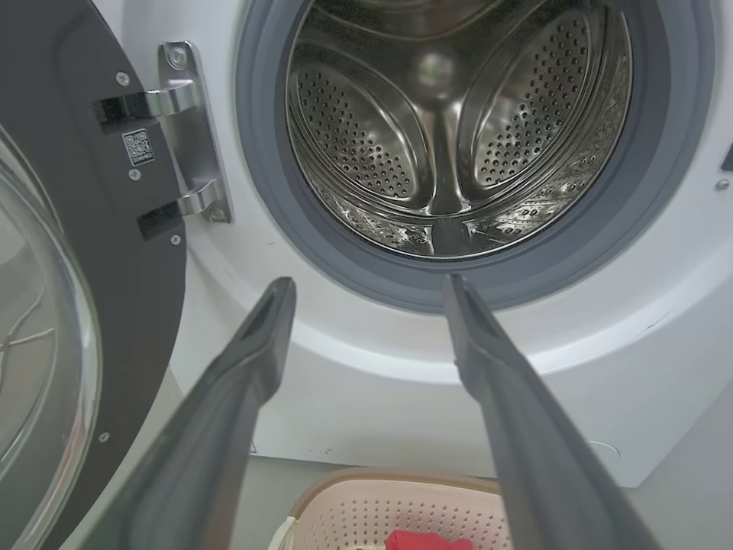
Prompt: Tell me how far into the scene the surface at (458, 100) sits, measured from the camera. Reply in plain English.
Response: The scene depth at the surface at (458, 100) is 61.5 centimetres.

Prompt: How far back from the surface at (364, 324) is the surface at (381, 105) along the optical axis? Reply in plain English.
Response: Subtracting the depth of the surface at (364, 324) from that of the surface at (381, 105) gives 23.0 centimetres.

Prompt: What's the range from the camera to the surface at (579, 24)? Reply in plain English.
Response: From the look of it, the surface at (579, 24) is 54.9 centimetres from the camera.

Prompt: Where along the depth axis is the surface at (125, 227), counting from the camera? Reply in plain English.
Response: The distance from the camera to the surface at (125, 227) is 25.2 centimetres.

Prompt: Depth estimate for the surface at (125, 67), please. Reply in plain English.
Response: The camera is separated from the surface at (125, 67) by 22.4 centimetres.

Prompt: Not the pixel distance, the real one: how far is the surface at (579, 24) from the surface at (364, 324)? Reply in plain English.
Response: Taking depth into account, the surface at (579, 24) and the surface at (364, 324) are 56.9 centimetres apart.

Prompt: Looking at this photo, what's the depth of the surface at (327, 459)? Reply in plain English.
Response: The camera sees the surface at (327, 459) at a depth of 53.6 centimetres.

